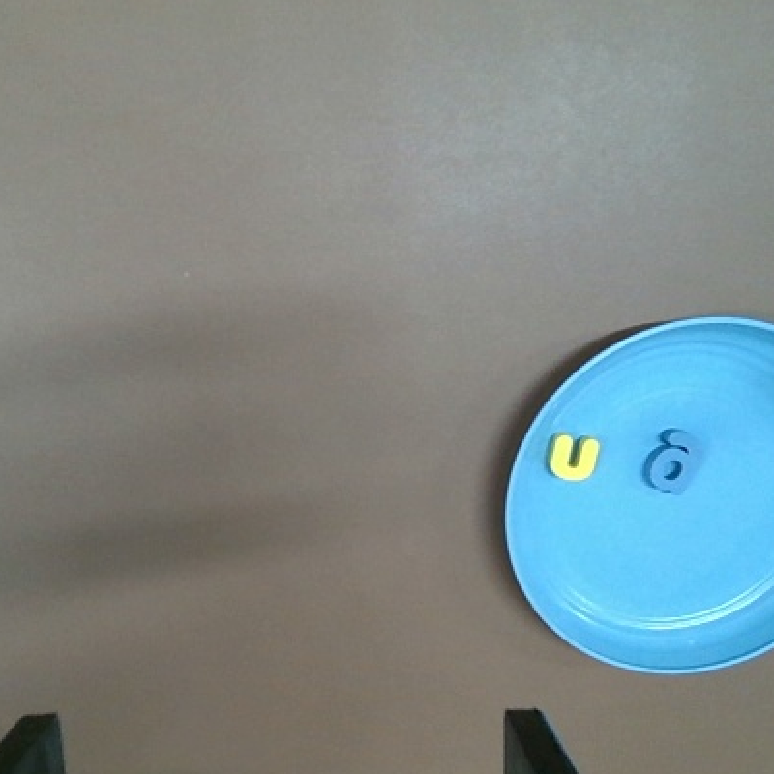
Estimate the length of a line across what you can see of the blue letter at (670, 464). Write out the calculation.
Actual span ≈ 3.4 cm
Endpoints: (655, 488), (690, 434)
Span in pixels = √((690 - 655)² + (488 - 434)²) = 64 px
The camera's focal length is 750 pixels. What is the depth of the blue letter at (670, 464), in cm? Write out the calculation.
Distance from the camera = focal length · actual span / span in pixels = 750 · 3.4 / 64 = 39.8 cm
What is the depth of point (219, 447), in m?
0.406
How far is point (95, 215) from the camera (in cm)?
37.5
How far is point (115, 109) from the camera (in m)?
0.362
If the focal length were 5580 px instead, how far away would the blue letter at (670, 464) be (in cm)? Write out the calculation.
Distance from the camera = focal length · actual span / span in pixels = 5580 · 3.4 / 64 = 296.4 cm
